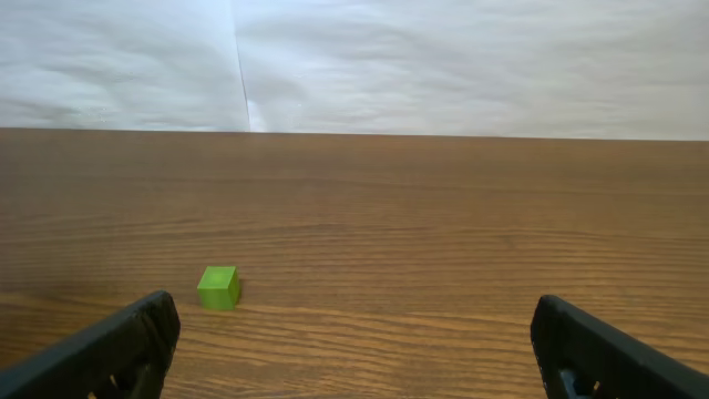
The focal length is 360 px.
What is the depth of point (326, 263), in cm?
36.7
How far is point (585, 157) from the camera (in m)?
0.56
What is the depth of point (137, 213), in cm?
44.3
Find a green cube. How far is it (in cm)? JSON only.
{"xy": [219, 287], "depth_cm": 30.7}
